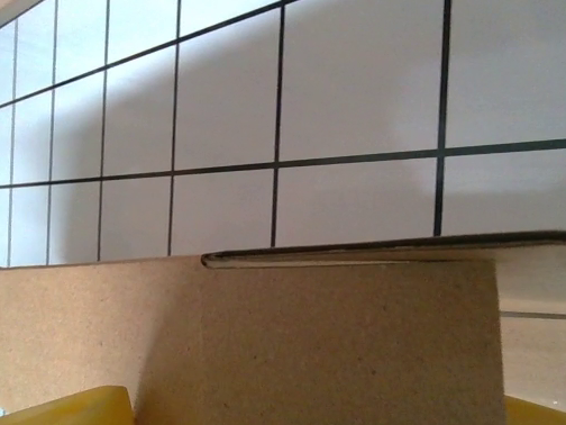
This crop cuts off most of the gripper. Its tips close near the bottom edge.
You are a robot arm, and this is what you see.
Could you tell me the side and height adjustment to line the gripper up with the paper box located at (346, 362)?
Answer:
0.4 inches right, 1.1 inches up.
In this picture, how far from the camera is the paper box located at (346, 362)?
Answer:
2.5 inches.
